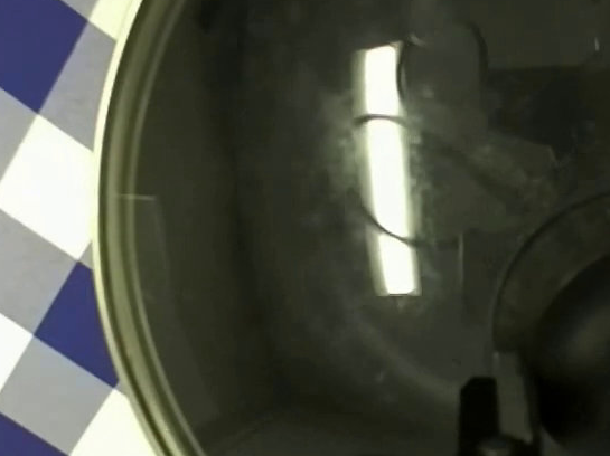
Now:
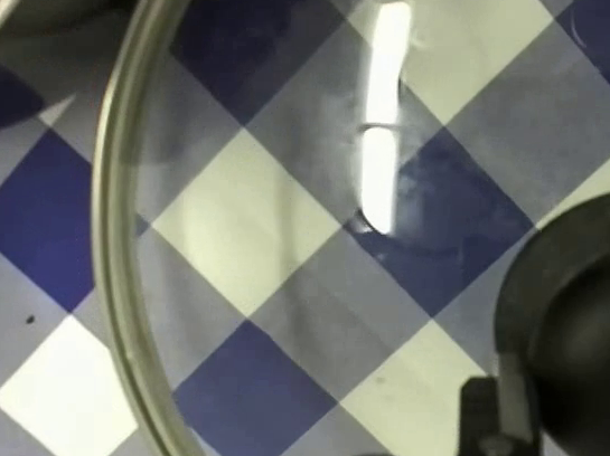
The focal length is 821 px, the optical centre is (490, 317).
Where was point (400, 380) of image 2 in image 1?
out of view
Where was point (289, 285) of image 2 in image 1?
out of view
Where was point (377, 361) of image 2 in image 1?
out of view
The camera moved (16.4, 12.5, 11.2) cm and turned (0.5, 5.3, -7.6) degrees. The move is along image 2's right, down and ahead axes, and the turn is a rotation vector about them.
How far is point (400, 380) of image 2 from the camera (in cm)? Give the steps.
Same point in image 1: out of view, so can't triangulate
Depth by eye ≈ 26.9 cm
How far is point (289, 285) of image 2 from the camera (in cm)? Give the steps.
Same point in image 1: out of view, so can't triangulate
Depth by eye ≈ 25.9 cm
